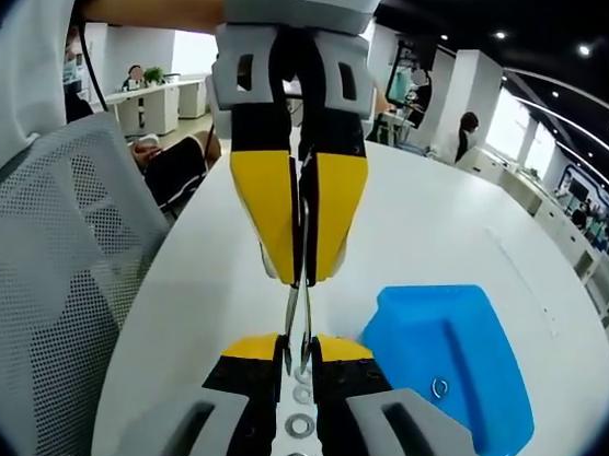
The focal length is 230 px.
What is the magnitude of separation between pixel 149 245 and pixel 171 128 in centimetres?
341.6

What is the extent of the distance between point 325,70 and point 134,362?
21.9 centimetres

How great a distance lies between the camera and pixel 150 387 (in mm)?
104

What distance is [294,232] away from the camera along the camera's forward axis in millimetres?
81

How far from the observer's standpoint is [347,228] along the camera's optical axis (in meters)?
0.083

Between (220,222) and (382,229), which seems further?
(382,229)

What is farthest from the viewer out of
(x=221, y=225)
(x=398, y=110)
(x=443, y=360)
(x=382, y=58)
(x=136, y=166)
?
(x=382, y=58)

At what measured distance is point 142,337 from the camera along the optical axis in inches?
5.20

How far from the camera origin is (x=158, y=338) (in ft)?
0.447

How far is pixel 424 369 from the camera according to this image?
150 mm

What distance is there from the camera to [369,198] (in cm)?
37.8

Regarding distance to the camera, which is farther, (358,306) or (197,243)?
(197,243)

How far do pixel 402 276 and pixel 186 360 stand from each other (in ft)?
0.752

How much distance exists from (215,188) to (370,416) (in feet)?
1.076

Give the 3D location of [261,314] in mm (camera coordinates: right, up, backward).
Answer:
(-35, -70, -177)

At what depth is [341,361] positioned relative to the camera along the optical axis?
83 millimetres

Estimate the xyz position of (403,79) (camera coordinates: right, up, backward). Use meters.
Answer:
(0.829, 1.241, -1.508)

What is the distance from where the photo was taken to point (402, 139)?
2147mm

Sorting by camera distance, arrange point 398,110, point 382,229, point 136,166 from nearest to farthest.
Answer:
point 136,166, point 382,229, point 398,110

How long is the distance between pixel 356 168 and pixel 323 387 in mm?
79

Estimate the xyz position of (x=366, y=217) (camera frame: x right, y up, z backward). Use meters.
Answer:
(0.090, 0.016, -0.328)

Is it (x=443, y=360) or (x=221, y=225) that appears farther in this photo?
(x=221, y=225)

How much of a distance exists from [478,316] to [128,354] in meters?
0.297
